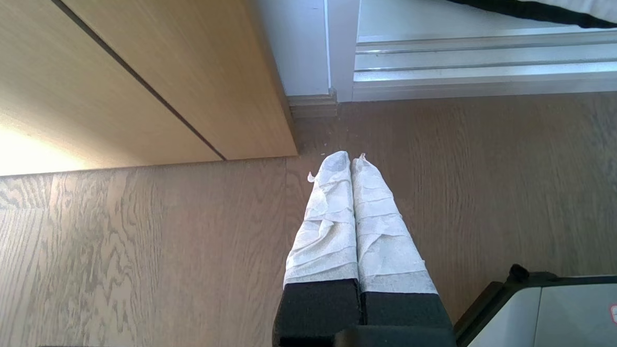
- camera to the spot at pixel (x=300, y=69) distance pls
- 63.3 centimetres
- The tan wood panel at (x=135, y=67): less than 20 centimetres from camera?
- no
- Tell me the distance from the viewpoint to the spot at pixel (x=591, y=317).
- 41.3 centimetres
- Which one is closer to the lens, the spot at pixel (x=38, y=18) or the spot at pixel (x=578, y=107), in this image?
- the spot at pixel (x=38, y=18)
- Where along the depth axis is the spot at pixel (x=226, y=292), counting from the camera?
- 69.0 centimetres
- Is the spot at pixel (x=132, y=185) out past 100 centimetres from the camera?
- no
